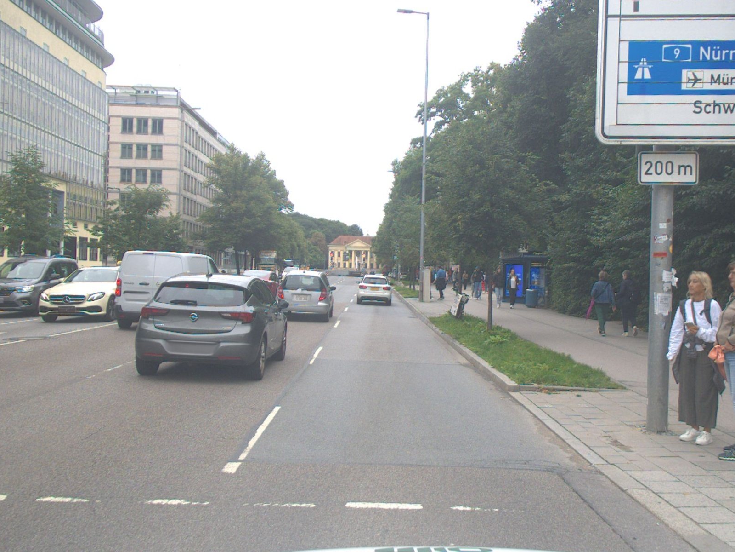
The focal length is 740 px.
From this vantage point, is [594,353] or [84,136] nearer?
[594,353]

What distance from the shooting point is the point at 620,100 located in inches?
295

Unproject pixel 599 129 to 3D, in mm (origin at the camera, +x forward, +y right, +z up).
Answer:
(7572, 2394, 1438)

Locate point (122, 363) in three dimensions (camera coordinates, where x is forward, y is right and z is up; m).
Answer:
(11.78, -3.83, -1.30)

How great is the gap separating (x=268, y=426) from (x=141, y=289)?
10.5m

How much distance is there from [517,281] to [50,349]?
23.8 metres

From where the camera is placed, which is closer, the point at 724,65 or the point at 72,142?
the point at 724,65

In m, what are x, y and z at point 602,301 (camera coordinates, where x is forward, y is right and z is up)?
(19.39, 6.19, -0.66)

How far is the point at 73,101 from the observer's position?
2475 inches

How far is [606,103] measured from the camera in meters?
7.54

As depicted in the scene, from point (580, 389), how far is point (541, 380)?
603mm

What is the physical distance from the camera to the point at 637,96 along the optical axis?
7.47 metres

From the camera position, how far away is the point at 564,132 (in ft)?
94.5

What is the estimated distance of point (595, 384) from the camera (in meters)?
10.5

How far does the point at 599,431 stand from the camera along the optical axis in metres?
7.54

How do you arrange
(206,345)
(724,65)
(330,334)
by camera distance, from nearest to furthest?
(724,65) → (206,345) → (330,334)

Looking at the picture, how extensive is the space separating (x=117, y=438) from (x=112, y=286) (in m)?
11.1

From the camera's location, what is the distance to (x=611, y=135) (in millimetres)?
7545

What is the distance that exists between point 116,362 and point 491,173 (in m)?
10.2

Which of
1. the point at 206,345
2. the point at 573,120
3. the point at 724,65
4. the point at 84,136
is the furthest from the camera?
the point at 84,136

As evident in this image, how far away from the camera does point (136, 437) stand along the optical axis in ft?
22.3

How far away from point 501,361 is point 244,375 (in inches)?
184

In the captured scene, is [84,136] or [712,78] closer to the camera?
[712,78]
